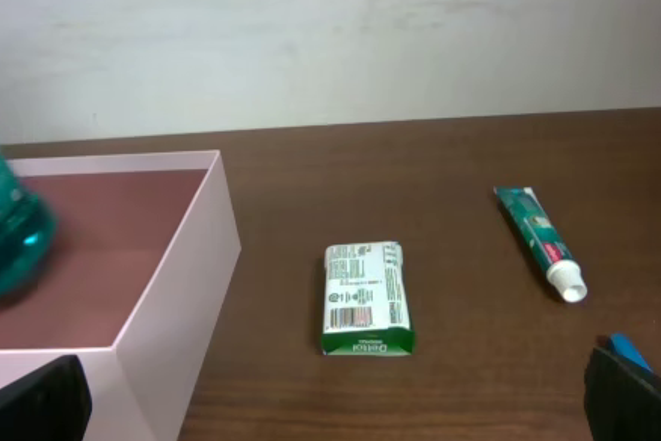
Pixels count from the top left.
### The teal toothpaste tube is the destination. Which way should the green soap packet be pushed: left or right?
right

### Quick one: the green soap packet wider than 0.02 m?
yes

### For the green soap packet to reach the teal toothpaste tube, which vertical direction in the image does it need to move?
up

